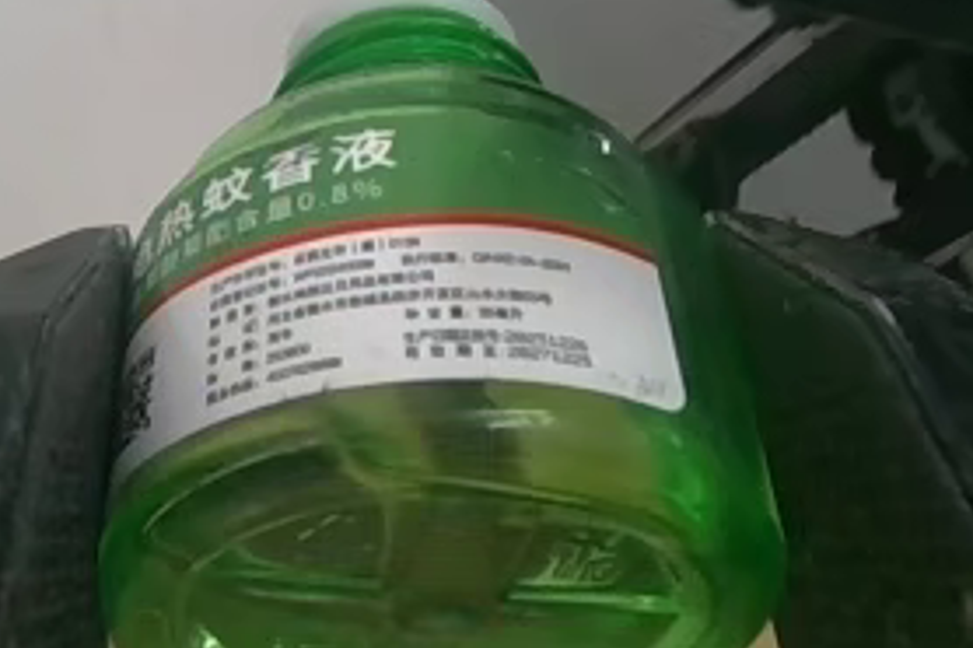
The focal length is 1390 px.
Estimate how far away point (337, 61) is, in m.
0.105
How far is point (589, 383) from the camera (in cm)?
7.5
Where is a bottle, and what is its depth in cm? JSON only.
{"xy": [411, 376], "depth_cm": 7.3}
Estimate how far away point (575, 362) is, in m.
0.075
